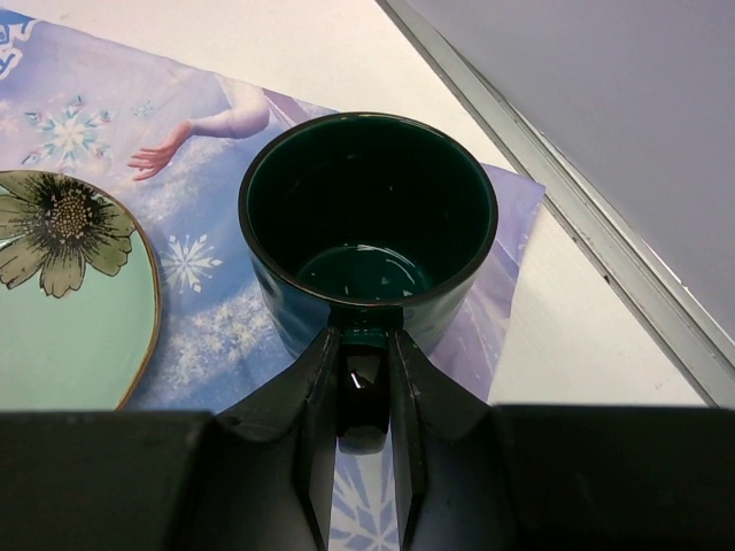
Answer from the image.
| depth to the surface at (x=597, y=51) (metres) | 0.273 |
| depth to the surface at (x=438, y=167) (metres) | 0.178 |
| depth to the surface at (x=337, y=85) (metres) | 0.353 |
